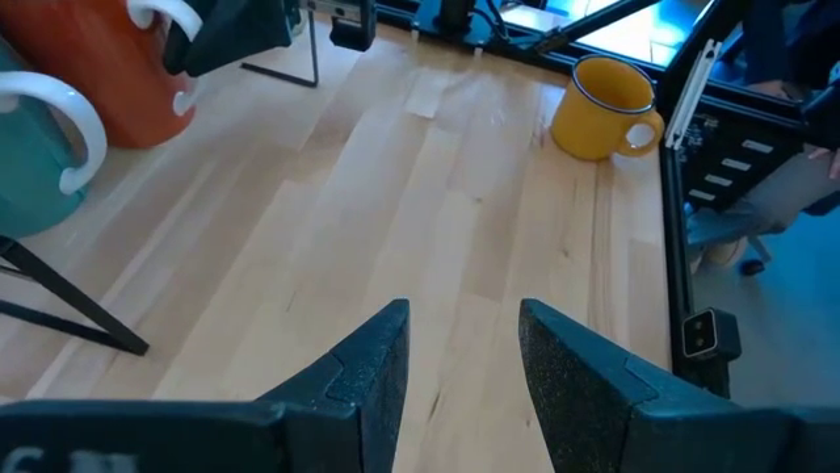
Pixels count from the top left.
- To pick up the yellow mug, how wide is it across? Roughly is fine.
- roughly 14 cm
